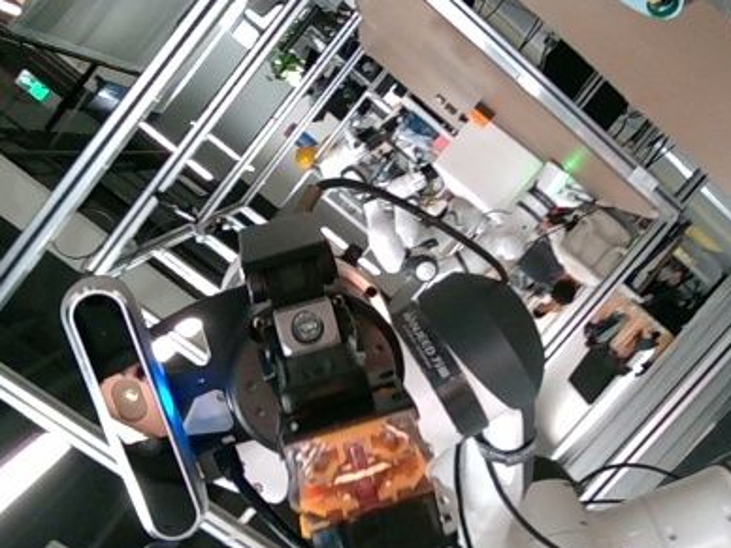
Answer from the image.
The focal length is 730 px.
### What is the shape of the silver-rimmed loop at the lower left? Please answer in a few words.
An elongated oval with rounded ends

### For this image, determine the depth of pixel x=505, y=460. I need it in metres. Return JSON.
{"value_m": 0.602}

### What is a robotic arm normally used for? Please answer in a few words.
Moving and manipulating objects

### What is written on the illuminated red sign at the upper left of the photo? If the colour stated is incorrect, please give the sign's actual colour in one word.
Green

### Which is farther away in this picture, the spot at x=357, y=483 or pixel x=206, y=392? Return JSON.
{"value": "pixel x=206, y=392"}

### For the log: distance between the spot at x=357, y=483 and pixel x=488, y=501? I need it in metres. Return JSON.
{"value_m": 0.479}

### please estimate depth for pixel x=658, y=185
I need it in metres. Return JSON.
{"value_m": 2.131}

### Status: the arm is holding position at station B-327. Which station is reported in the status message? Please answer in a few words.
Station B-327

